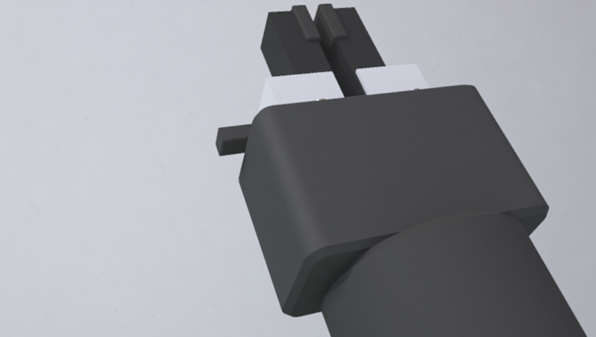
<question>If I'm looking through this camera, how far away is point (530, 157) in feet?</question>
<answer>Approximately 4.3 feet</answer>
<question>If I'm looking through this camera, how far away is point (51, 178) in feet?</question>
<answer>Approximately 4.3 feet</answer>
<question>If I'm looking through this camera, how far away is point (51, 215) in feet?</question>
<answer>Approximately 4.2 feet</answer>
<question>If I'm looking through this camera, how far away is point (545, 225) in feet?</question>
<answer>Approximately 4.2 feet</answer>
